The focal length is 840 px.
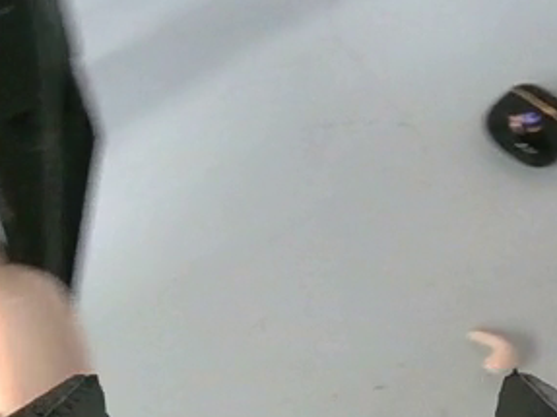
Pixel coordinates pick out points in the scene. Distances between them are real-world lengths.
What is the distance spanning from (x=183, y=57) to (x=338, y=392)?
0.29 metres

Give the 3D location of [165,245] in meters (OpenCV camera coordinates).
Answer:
(-0.072, 0.024, 0.536)

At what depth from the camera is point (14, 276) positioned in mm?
173

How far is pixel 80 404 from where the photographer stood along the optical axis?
12.9 cm

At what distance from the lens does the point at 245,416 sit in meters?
0.46

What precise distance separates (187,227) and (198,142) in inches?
2.63

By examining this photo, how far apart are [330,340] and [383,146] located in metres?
0.14

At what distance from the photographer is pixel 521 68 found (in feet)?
1.77

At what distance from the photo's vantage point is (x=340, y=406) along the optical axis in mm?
448

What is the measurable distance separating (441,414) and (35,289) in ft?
1.01

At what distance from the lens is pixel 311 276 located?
0.50m

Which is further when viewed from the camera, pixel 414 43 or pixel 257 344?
pixel 414 43

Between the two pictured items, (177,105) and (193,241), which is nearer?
(193,241)

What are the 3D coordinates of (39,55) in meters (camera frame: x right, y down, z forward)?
(-0.045, -0.029, 0.163)

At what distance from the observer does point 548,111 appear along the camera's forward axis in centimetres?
48.8

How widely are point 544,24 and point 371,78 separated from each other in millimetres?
117

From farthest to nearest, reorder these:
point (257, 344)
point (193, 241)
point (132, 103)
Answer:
1. point (132, 103)
2. point (193, 241)
3. point (257, 344)

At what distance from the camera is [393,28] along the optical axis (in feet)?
1.92

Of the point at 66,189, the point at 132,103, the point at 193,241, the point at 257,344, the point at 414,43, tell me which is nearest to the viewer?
the point at 66,189

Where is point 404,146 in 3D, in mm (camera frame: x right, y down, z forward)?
(79, -38, 529)

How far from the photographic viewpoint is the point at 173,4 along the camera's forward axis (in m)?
0.65

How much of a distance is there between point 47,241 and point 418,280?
0.32m

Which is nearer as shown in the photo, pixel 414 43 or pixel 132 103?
pixel 414 43
